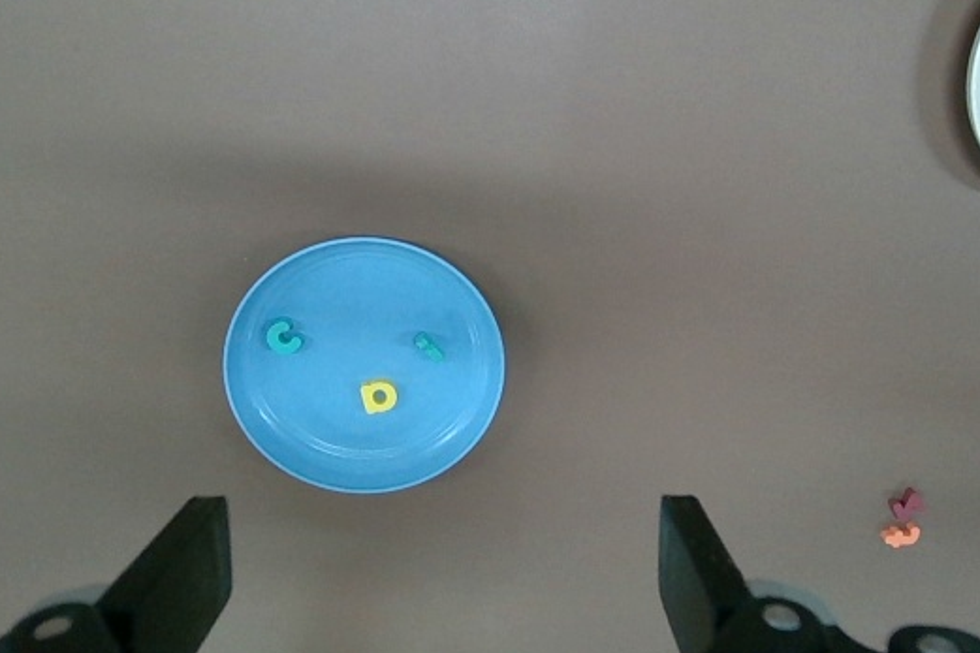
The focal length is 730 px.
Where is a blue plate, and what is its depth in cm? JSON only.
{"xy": [363, 350], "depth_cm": 53.7}
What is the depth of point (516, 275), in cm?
53.8
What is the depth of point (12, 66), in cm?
46.9
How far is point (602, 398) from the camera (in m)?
0.57
